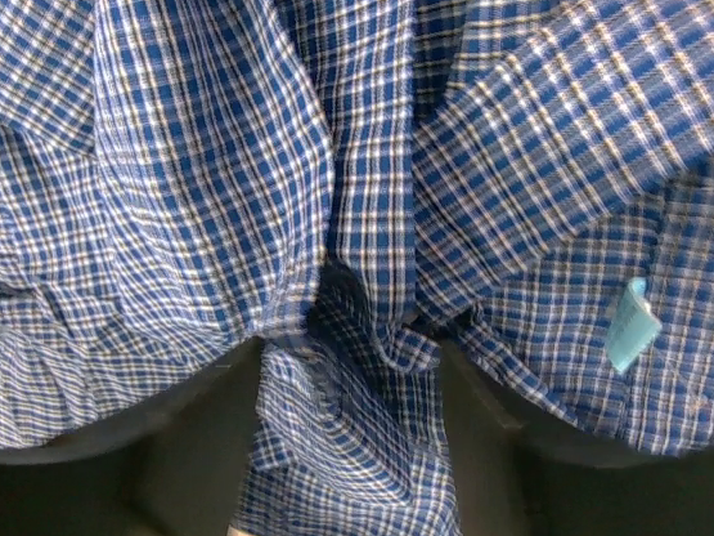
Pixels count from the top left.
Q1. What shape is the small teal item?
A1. It is roughly rectangular.

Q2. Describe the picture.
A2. Two dark gripper fingers are at a bunched-up blue and white checked cloth, with a small teal item lying on the right.

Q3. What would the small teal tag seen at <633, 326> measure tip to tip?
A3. 0.027 m

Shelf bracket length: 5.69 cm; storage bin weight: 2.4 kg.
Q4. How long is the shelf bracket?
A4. The shelf bracket is 5.69 cm long.

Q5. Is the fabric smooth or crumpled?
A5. Crumpled and folded

